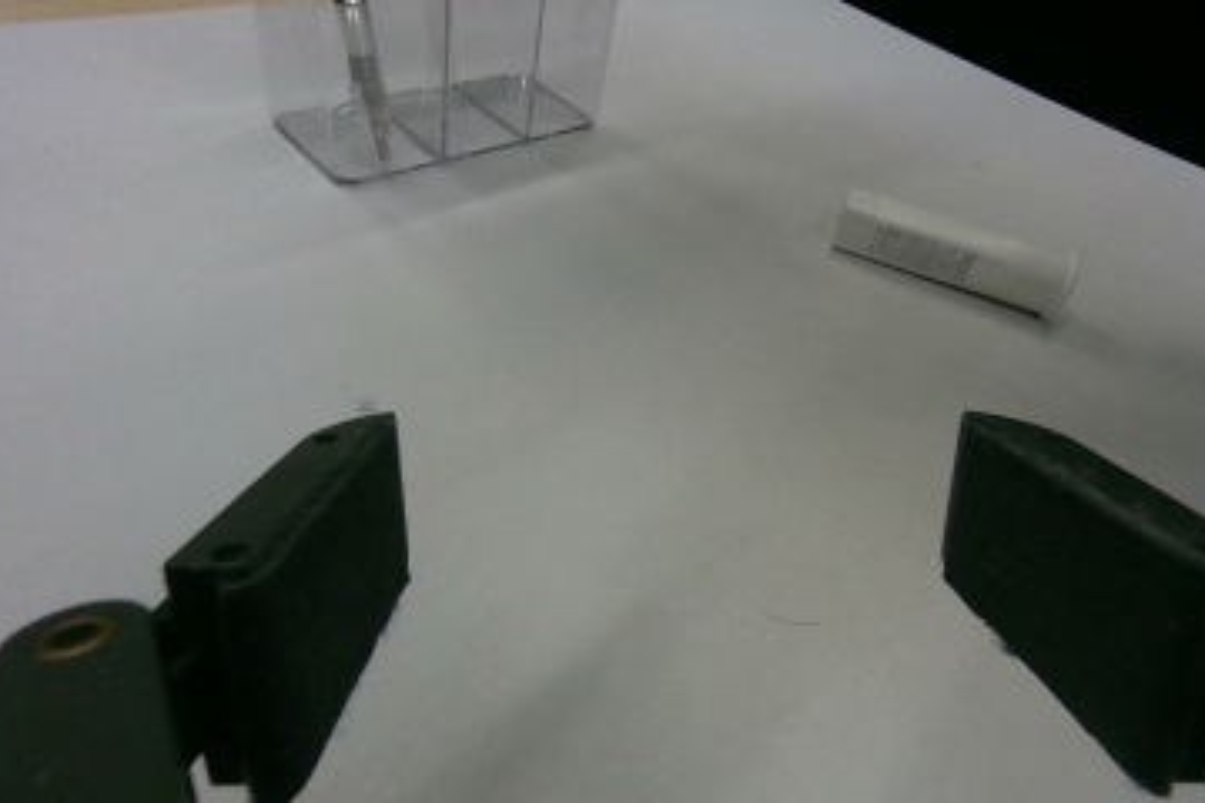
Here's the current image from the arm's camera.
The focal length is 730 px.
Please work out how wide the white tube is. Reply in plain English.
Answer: Around 0.021 m, I'd say.
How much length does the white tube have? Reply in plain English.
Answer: Best guess, 0.087 m.
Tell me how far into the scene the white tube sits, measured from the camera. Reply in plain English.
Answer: I'd estimate 0.281 m.
